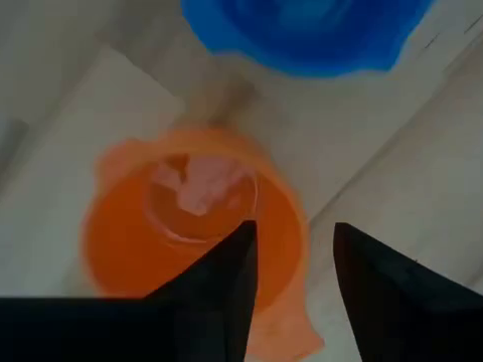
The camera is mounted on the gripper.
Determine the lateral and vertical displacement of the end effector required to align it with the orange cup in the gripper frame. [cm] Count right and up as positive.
(-8.4, -4.0)
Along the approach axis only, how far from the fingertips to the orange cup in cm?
5.3
